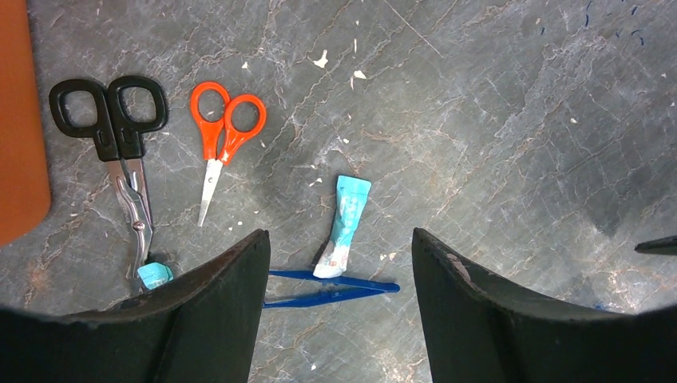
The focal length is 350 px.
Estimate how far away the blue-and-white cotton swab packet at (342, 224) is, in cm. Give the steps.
Physical size ≈ 7.3 cm
Edges: (329, 277), (355, 178)
Size in the image = √((355 − 329)² + (277 − 178)²) = 102 px
Distance = focal length × physical size ÷ size in the image = 350 × 7.3 ÷ 102 = 25.0 cm
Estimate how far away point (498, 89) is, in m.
0.232
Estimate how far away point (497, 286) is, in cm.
8.4
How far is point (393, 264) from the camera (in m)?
0.257
